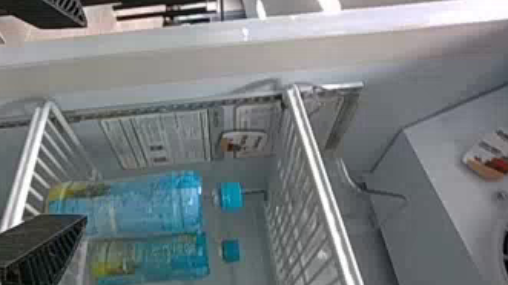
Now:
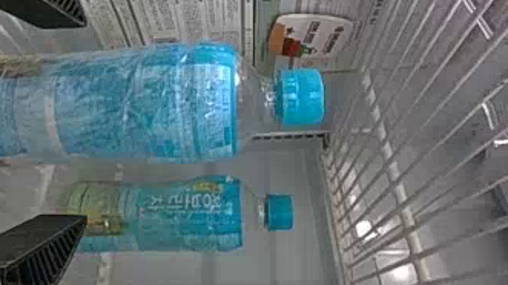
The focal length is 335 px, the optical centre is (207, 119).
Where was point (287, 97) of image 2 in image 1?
[224, 198]
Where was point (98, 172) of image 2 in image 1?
hidden
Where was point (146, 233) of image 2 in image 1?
[149, 271]
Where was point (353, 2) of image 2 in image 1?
[265, 125]
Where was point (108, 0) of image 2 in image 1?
[121, 130]
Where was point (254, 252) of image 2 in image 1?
[220, 278]
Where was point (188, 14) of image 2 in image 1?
[170, 134]
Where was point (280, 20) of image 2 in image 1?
[224, 136]
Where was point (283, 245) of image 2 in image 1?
[240, 272]
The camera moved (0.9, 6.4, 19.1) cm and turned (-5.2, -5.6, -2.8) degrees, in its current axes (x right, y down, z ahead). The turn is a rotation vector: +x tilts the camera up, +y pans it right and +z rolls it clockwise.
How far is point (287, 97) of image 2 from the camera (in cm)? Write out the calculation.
Match in image 1: (224, 198)
Lens distortion: small
With the camera's turn undone = (224, 198) rotated by (5.2, 5.6, 2.8) degrees = (253, 169)
Shift in y = 169 - 97 = 72 px
Pixels from centre = 169 - 119 = 50 px
Depth = (focal length * move down - pixels from centre * move ahead) / shift = (335 * 6.4 - 50 * 19.1) / 72 = (2144 - 955) / 72 = 1189 / 72 = 16.5 cm
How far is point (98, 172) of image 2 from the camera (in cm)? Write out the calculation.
Match in image 1: hidden, so can't triangulate
Estimated depth: about 38.1 cm
